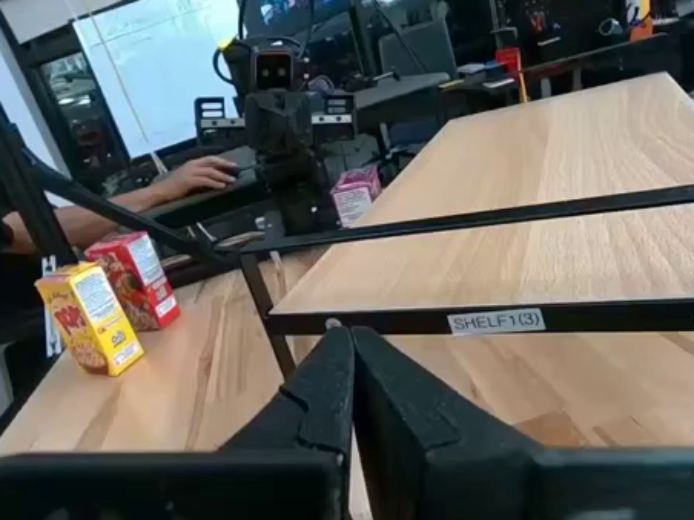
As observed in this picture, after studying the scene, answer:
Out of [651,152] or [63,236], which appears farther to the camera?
[63,236]

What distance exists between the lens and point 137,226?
73.2 centimetres

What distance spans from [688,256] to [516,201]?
0.343ft

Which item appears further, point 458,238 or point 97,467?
point 458,238

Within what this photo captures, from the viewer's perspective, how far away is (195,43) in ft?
10.695

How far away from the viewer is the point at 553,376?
0.368 meters

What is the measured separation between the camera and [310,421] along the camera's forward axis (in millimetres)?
64

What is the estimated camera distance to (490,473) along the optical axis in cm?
4.4

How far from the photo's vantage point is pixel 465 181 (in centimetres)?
34.1

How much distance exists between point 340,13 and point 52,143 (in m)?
3.139

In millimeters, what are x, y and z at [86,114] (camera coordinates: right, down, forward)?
(-1874, -1051, 3435)

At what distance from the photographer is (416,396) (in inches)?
2.88

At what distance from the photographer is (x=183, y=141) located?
3480mm

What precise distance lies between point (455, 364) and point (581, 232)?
8.16 inches

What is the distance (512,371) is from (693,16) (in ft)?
9.716

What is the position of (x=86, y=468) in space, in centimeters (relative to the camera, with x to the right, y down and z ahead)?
(-1.8, 1.4, 3.3)

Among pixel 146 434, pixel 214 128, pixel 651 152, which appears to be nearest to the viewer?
pixel 651 152

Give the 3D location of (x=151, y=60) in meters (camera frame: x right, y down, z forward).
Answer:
(-1.334, -1.360, 3.286)

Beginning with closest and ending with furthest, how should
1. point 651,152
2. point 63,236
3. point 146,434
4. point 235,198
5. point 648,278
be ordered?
point 648,278 → point 651,152 → point 146,434 → point 63,236 → point 235,198

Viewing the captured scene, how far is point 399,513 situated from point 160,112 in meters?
3.741

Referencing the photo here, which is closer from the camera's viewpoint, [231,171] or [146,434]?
[146,434]

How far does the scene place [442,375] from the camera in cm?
40.1
